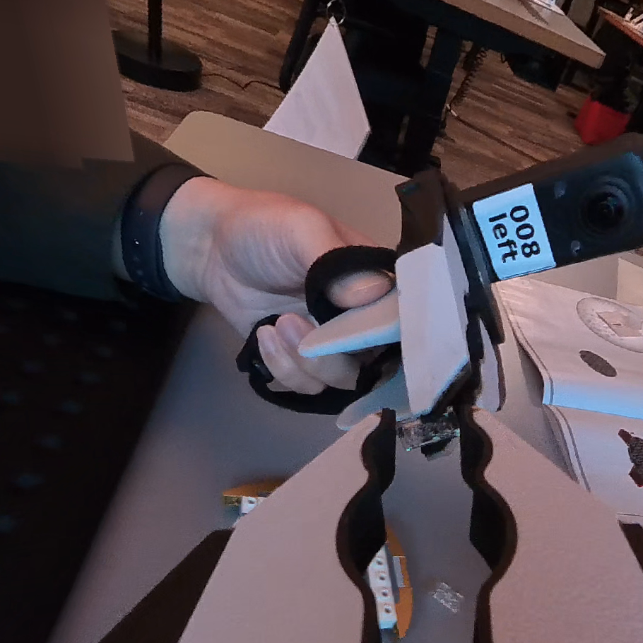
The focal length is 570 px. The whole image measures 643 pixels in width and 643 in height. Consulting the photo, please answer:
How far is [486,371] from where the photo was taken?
19.4 centimetres

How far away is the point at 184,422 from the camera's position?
311 mm

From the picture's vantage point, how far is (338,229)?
25.6 cm

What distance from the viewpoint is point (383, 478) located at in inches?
4.69

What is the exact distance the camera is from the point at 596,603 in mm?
67

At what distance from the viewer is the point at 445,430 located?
0.480ft

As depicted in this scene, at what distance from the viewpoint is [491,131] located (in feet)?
12.475

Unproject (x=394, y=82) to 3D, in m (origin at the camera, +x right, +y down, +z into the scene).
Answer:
(0.232, -0.636, 1.797)

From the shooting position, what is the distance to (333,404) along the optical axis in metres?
0.276

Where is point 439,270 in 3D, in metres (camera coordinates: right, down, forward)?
(0.037, -0.014, 0.179)

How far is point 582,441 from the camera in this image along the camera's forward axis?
357 millimetres

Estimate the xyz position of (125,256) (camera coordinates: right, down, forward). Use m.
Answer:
(-0.092, -0.026, 0.323)
